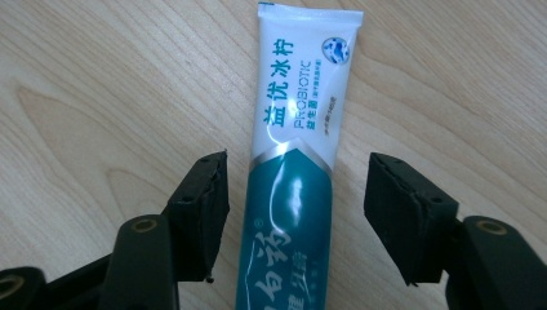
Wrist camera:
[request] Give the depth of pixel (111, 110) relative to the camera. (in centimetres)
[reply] 12.6
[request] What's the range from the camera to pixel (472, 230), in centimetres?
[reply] 6.3
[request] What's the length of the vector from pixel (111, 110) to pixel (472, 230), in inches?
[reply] 5.5
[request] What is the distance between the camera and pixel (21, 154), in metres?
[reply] 0.123
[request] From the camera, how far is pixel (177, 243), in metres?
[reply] 0.069
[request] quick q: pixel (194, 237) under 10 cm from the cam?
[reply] yes
